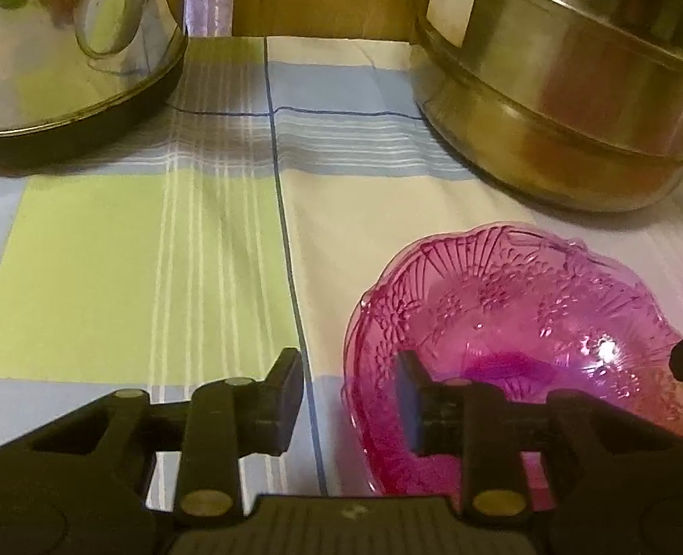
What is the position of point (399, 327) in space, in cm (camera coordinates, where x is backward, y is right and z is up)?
(-21.9, 2.5, -2.2)

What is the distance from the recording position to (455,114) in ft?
1.05

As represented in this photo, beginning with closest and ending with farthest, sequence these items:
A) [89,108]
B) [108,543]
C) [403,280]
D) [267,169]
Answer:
[108,543]
[403,280]
[89,108]
[267,169]

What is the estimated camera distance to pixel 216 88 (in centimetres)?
37.2

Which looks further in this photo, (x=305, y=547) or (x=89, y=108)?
(x=89, y=108)

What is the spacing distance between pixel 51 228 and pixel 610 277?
1.039 ft

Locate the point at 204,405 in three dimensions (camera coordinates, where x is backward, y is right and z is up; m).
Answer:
(-0.094, -0.027, -0.025)

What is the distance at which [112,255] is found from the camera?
0.860 feet

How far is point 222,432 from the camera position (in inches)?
3.29

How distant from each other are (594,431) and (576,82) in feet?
0.77

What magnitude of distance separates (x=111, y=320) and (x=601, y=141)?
0.974 ft

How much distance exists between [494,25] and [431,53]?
67mm

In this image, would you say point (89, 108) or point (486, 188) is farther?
point (486, 188)

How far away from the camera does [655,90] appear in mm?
233

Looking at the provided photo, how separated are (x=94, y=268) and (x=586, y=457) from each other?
0.26 metres

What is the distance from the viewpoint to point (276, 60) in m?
0.41

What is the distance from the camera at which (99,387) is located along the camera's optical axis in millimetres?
216

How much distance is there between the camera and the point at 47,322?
0.23m

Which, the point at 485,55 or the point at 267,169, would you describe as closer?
the point at 485,55

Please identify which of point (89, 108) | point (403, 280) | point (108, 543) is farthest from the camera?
point (89, 108)

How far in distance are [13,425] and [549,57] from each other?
339 millimetres

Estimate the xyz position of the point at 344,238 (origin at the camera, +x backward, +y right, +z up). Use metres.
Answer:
(-0.296, 0.002, 0.023)

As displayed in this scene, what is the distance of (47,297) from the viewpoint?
0.24m
